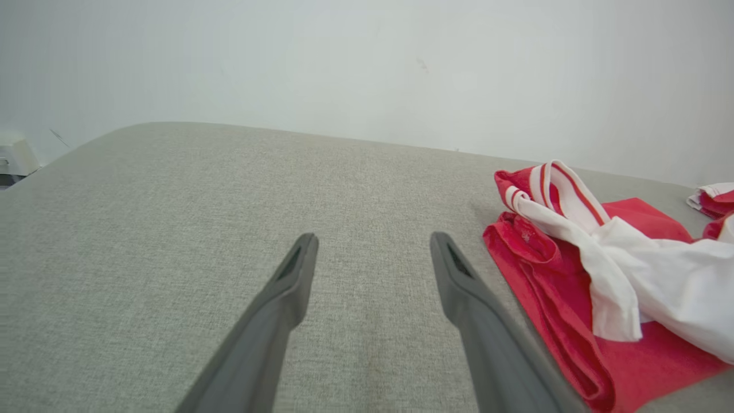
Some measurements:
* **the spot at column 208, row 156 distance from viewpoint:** 31.8 cm.
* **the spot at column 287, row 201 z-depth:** 25.6 cm.
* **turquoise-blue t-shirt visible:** No.
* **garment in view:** Yes.
